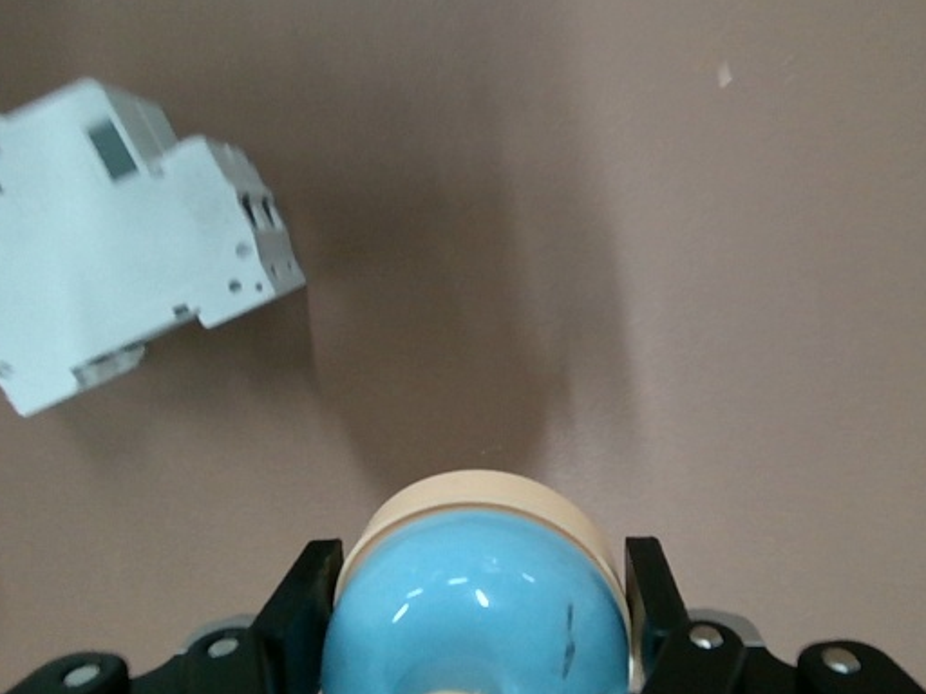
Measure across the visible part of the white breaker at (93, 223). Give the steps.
True span ≈ 6.3 cm
Edges: (35, 101), (147, 338)
Apparent span = sqrt((147 - 35)^2 + (338 - 101)^2) = 262 px
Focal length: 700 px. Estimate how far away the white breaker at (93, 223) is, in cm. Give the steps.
Depth = focal length * true span / apparent span = 700 * 6.3 / 262 = 16.8 cm
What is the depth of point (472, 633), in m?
0.121
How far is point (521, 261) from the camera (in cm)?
21.6
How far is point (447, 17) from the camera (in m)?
0.205
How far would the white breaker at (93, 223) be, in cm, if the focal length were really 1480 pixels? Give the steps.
Depth = focal length * true span / apparent span = 1480 * 6.3 / 262 = 35.6 cm
